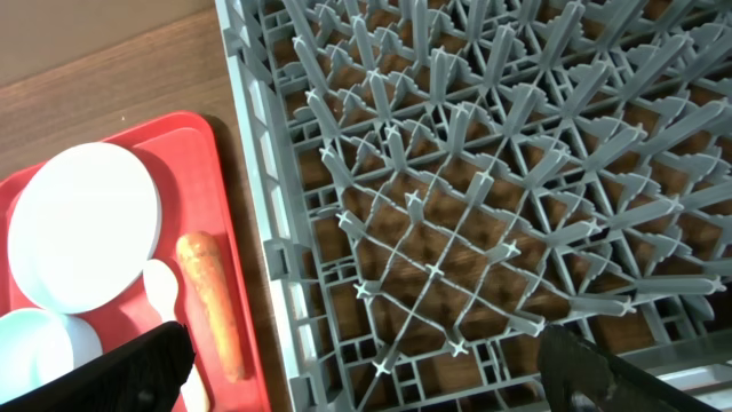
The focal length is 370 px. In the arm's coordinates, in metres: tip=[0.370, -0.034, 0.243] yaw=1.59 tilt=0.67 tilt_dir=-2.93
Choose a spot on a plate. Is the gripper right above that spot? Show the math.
Plate: pixel (85, 221)
Going straight down, the gripper lands at: (403, 306)
Offset right in the picture ≈ -0.354 m
Offset up in the picture ≈ 0.086 m
Picture right, in the arm's axes = (cos(yaw), sin(yaw)) = (cos(1.59), sin(1.59)) = (-0.019, 1.000)
Picture up, in the arm's axes = (-sin(yaw), cos(yaw)) = (-1.000, -0.019)
Move = offset right * picture right + offset up * picture up = -0.354 * (-0.019, 1.000) + 0.086 * (-1.000, -0.019) = (-0.079, -0.356) m
New position = tip + move = (0.370, -0.034) + (-0.079, -0.356) = (0.291, -0.390) m
Distance to move = sqrt((-0.079)^2 + (-0.356)^2) = 0.365 m
Lined up (within 0.02 m)? 0.365 >= 0.02, so no
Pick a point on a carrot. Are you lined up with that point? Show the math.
Carrot: pixel (197, 250)
Going straight down, the gripper lands at: (403, 306)
Offset right in the picture ≈ -0.190 m
Offset up in the picture ≈ 0.049 m
Picture right, in the arm's axes = (cos(yaw), sin(yaw)) = (cos(1.59), sin(1.59)) = (-0.019, 1.000)
Picture up, in the arm's axes = (-sin(yaw), cos(yaw)) = (-1.000, -0.019)
Move = offset right * picture right + offset up * picture up = -0.190 * (-0.019, 1.000) + 0.049 * (-1.000, -0.019) = (-0.045, -0.191) m
New position = tip + move = (0.370, -0.034) + (-0.045, -0.191) = (0.325, -0.225) m
Distance to move = sqrt((-0.045)^2 + (-0.191)^2) = 0.196 m
Lined up (within 0.02 m)? 0.196 >= 0.02, so no
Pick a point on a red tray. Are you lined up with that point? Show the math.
Red tray: pixel (172, 142)
Going straight down, the gripper lands at: (403, 306)
Offset right in the picture ≈ -0.257 m
Offset up in the picture ≈ 0.174 m
Picture right, in the arm's axes = (cos(yaw), sin(yaw)) = (cos(1.59), sin(1.59)) = (-0.019, 1.000)
Picture up, in the arm's axes = (-sin(yaw), cos(yaw)) = (-1.000, -0.019)
Move = offset right * picture right + offset up * picture up = -0.257 * (-0.019, 1.000) + 0.174 * (-1.000, -0.019) = (-0.169, -0.260) m
New position = tip + move = (0.370, -0.034) + (-0.169, -0.260) = (0.201, -0.294) m
Distance to move = sqrt((-0.169)^2 + (-0.260)^2) = 0.310 m
Lined up (within 0.02 m)? 0.310 >= 0.02, so no
